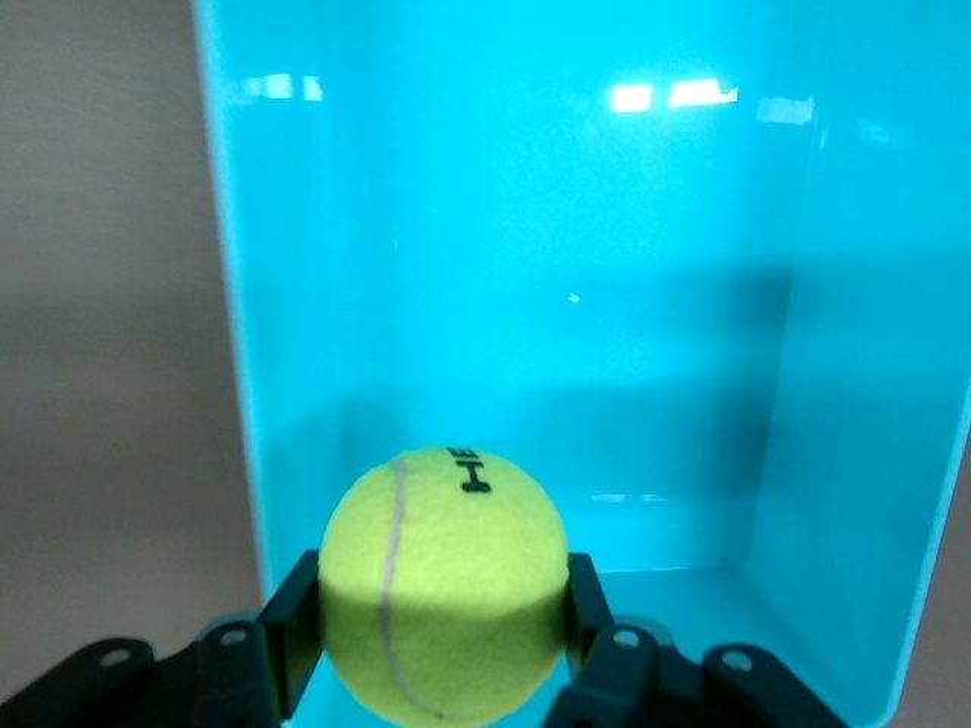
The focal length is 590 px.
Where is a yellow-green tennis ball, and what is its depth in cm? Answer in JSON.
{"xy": [443, 552], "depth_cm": 12.3}
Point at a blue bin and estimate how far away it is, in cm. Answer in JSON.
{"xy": [634, 249], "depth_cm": 27.6}
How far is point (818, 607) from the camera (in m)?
0.26
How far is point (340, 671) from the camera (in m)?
0.13
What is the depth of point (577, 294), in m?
0.28
